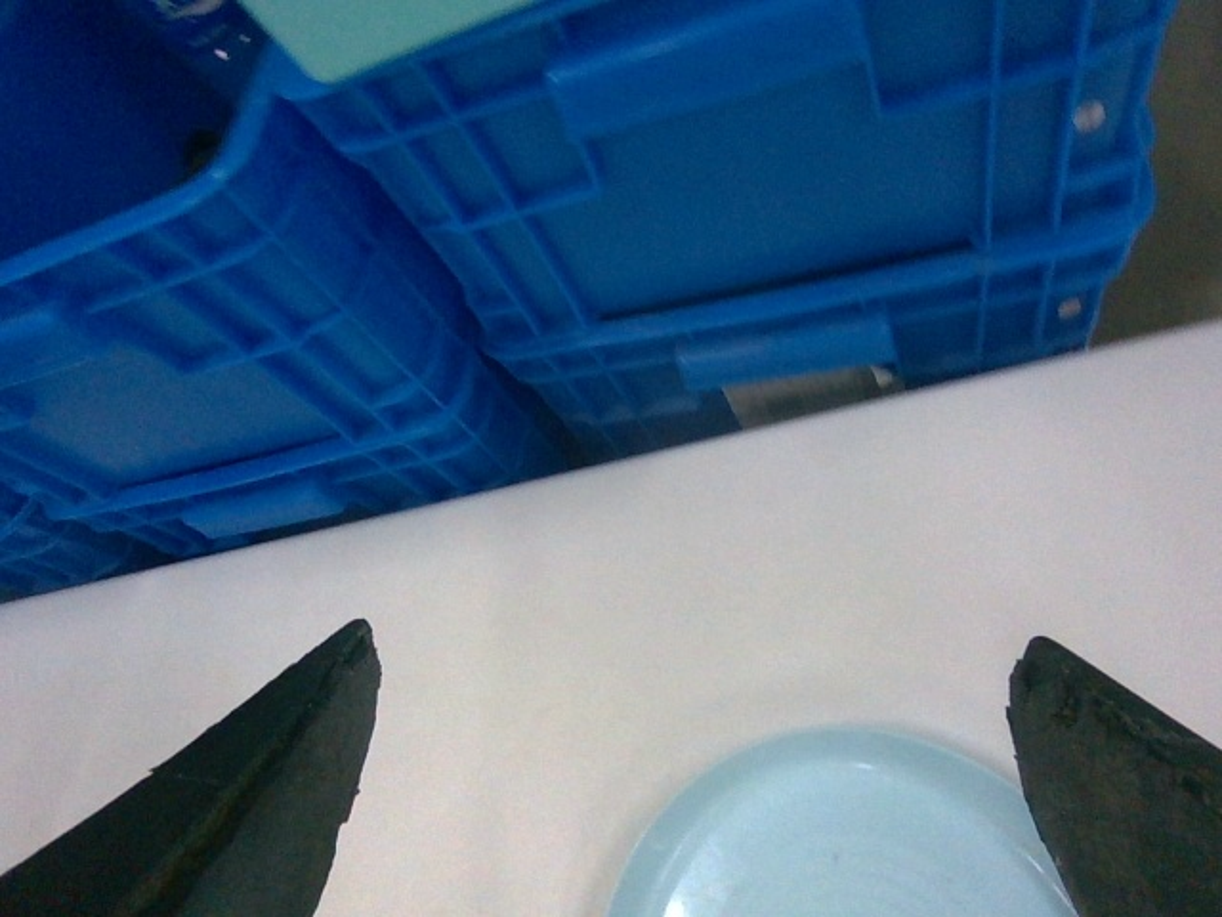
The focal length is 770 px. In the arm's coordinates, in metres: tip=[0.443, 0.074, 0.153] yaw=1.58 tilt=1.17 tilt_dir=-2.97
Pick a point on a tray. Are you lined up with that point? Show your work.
Tray: pixel (839, 841)
Where the gripper would land if lowered vertically: (873, 883)
Gap right in the image ≈ -0.010 m
Gap up in the image ≈ 0.014 m
Image right, in the arm's axes = (cos(yaw), sin(yaw)) = (cos(1.58), sin(1.58)) = (-0.009, 1.000)
Image up, in the arm's axes = (-sin(yaw), cos(yaw)) = (-1.000, -0.009)
Move = gap right * image right + gap up * image up = -0.010 * (-0.009, 1.000) + 0.014 * (-1.000, -0.009) = (-0.014, -0.010) m
Goal = tip + move = (0.443, 0.074) + (-0.014, -0.010) = (0.429, 0.064) m
Distance to move = sqrt((-0.014)^2 + (-0.010)^2) = 0.017 m
Lined up (within 0.02 m)? 0.017 < 0.02, so yes
